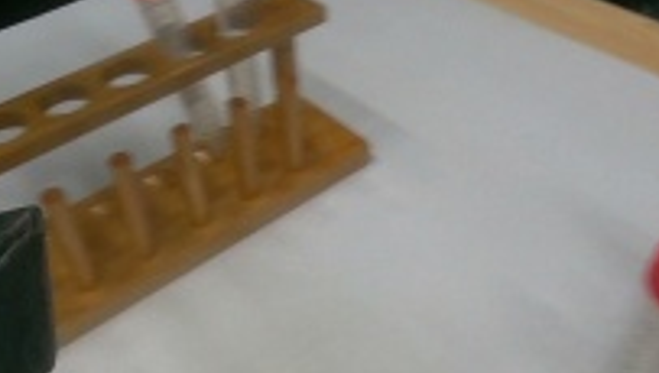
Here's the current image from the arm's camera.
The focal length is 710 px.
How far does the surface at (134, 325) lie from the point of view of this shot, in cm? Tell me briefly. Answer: Looking through the camera, the surface at (134, 325) is about 32.0 cm away.
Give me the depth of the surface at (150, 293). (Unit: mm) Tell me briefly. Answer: Measured from the camera, the surface at (150, 293) is 332 mm away.
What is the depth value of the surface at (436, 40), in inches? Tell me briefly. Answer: Measured from the camera, the surface at (436, 40) is 19.4 in away.
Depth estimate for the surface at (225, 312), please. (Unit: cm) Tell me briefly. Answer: The surface at (225, 312) is at a depth of 32.3 cm.
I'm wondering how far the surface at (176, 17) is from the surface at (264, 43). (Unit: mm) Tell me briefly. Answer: Measured in 3D, the distance from the surface at (264, 43) to the surface at (176, 17) is 46 mm.
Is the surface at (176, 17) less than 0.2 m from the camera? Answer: No
